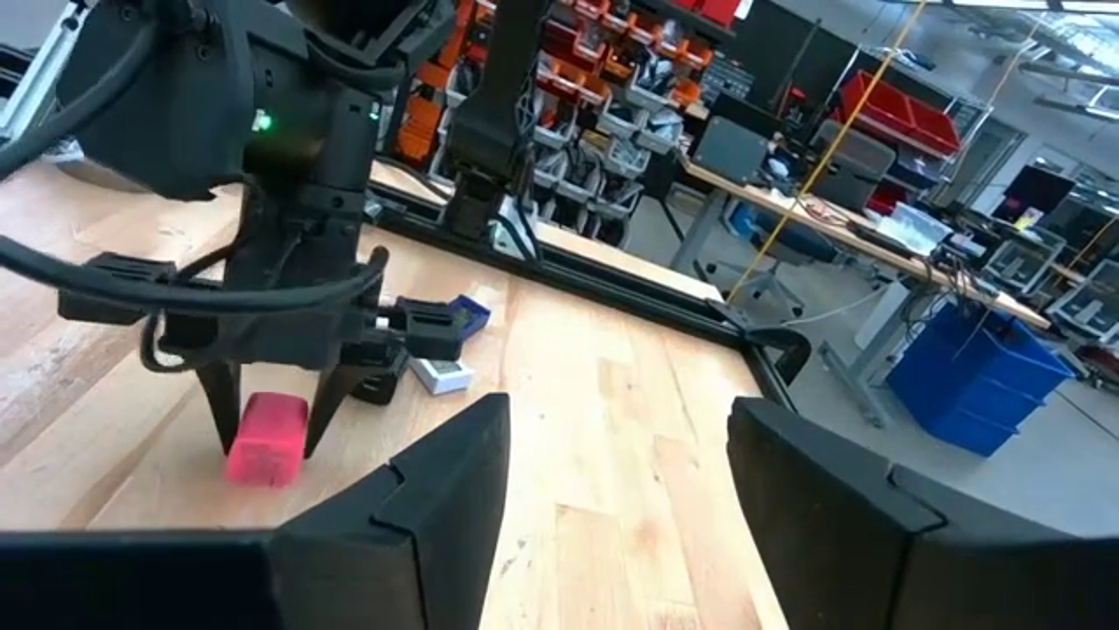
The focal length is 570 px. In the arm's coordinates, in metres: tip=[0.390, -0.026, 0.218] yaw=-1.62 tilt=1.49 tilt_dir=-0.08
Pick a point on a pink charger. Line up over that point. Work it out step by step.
Pink charger: at (266, 454)
Where the gripper would land: below the picture
Gap right in the picture ~ -0.106 m
Gap up in the picture ~ 0.145 m
Picture right, in the arm's axes = (cos(yaw), sin(yaw)) = (cos(-1.62), sin(-1.62)) = (-0.049, -0.999)
Picture up, in the arm's axes = (-sin(yaw), cos(yaw)) = (0.999, -0.049)
Move = gap right * picture right + gap up * picture up = -0.106 * (-0.049, -0.999) + 0.145 * (0.999, -0.049) = (0.150, 0.099) m
New position = tip + move = (0.390, -0.026) + (0.150, 0.099) = (0.540, 0.073) m
Distance to move = sqrt(0.150**2 + 0.099**2) = 0.180 m
Lined up already (within 0.02 m)? 0.180 >= 0.02, so no
